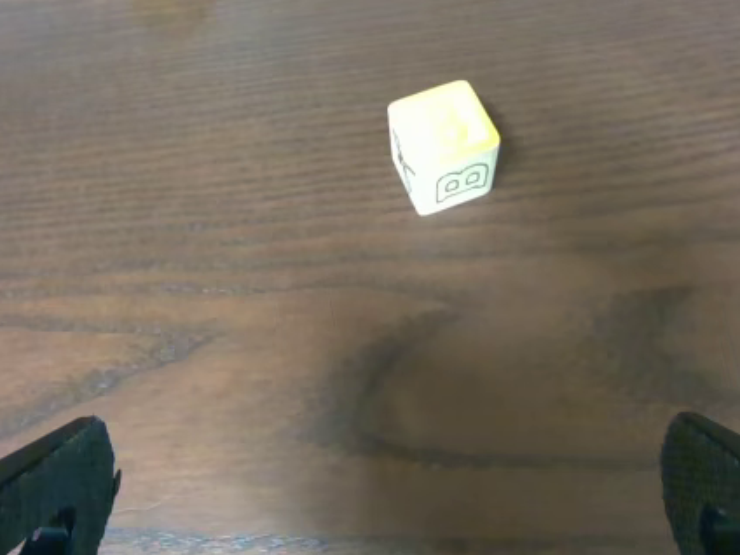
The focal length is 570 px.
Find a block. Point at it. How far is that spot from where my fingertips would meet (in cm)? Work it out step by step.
Where the fingertips would meet: pixel (377, 460), depth ≈ 9.5 cm
Block: pixel (440, 124), depth ≈ 18.7 cm
Forward = object depth - fingertip depth = 18.7 - 9.5 = 9.2 cm
Right of the fingertips ≈ 2.1 cm
Down from the fingertips ≈ -7.7 cm
Distance = √(forward² + right² + down²) = √(9.2² + 2.1² + (-7.7)²) = 12.2 cm
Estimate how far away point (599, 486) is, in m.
0.16
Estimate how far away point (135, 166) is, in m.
0.23
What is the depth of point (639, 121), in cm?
21.8
